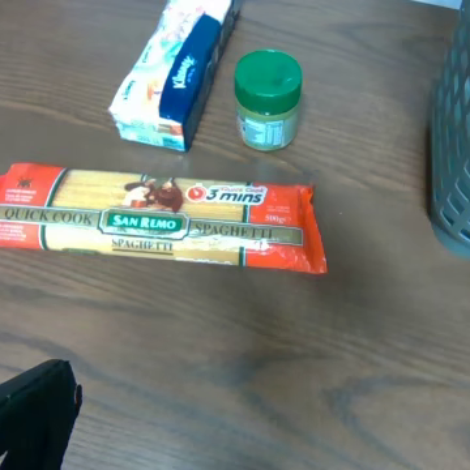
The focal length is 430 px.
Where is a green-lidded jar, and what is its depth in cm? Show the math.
Position in the image: (269, 72)
Edges: (268, 50), (268, 150)
Span in the image = 150 - 50 = 100 px
Actual span ≈ 9.9 cm
Depth = focal length · actual span / span in the image = 430 · 9.9 / 100 = 42.6 cm
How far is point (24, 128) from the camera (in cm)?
46.2
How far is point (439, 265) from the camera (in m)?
0.412
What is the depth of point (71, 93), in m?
0.490
